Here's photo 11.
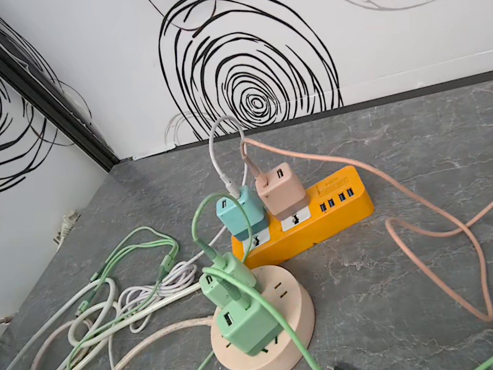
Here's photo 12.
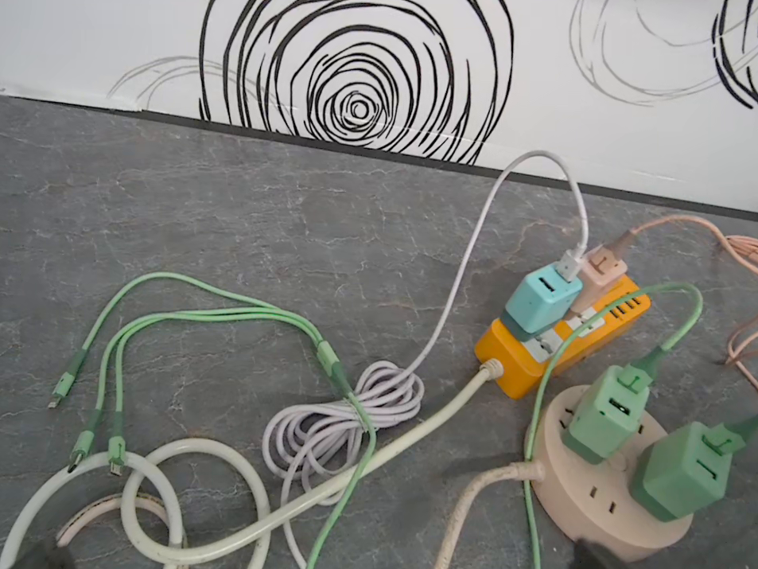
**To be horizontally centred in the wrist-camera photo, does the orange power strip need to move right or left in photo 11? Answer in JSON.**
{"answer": "left"}

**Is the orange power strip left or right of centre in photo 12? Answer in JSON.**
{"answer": "right"}

